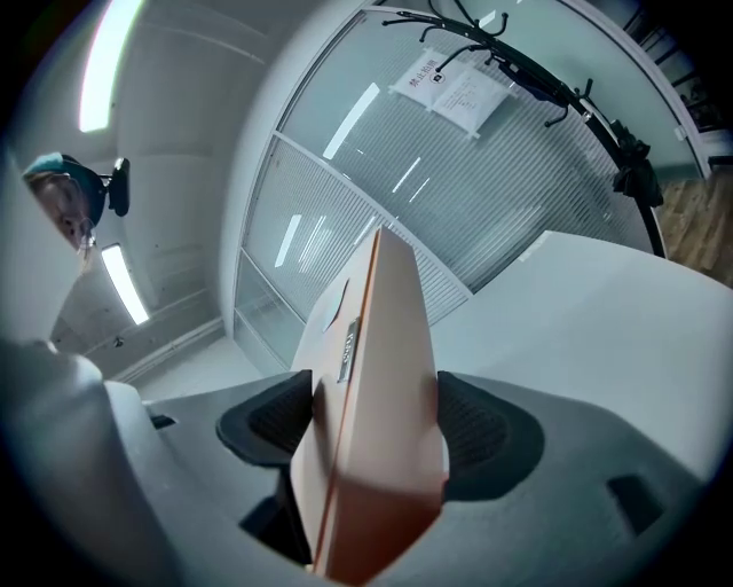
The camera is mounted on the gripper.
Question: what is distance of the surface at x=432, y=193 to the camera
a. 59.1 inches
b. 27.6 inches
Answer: b

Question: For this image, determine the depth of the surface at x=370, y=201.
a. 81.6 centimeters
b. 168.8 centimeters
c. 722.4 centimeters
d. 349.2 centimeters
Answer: a

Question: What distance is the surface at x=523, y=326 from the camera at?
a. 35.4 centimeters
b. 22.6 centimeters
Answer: a

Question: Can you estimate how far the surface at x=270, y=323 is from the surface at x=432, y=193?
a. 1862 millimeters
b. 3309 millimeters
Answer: a

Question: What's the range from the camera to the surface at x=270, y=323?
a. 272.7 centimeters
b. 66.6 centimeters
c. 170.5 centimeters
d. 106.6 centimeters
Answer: c

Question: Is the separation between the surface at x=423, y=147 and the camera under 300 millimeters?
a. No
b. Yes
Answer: a

